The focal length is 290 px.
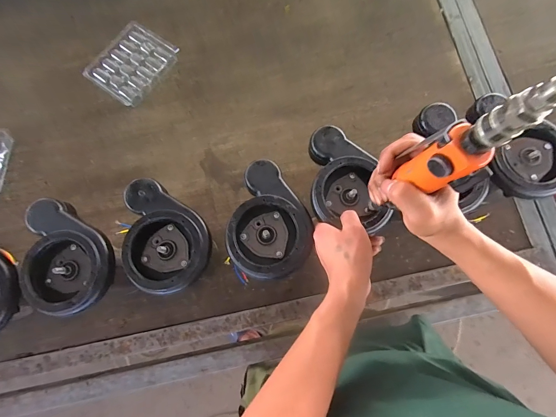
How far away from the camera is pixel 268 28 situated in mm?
713

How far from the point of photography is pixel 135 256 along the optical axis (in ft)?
1.350

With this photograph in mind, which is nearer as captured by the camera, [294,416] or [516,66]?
[294,416]

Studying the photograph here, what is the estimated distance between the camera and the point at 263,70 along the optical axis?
0.686m

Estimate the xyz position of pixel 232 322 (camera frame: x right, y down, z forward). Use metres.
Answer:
(-0.087, 0.217, 0.558)

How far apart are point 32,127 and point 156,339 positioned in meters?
0.555

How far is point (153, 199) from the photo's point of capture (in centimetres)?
42.1

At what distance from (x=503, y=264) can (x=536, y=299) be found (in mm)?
41

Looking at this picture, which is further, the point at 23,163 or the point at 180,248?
the point at 23,163

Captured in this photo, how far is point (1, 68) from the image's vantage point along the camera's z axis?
2.351ft

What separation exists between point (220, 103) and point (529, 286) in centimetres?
62.5

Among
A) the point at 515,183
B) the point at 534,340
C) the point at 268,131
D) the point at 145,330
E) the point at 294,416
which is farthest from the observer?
the point at 268,131

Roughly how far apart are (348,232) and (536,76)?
2.177ft

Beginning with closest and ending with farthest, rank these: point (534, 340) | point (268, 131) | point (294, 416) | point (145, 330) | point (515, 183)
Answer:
point (294, 416) → point (534, 340) → point (515, 183) → point (145, 330) → point (268, 131)

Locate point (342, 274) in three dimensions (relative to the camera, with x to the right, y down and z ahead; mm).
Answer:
(74, 77, 338)

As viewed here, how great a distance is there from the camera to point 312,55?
690 millimetres

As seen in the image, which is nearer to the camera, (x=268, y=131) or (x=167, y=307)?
(x=167, y=307)

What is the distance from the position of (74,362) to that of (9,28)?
82.1 cm

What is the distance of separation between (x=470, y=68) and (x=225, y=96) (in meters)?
0.566

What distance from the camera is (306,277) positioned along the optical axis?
57.9cm

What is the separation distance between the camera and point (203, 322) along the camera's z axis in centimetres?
56.4

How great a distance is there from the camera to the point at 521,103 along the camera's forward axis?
0.169 meters

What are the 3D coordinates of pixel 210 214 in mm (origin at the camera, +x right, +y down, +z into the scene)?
(-139, 12, 607)
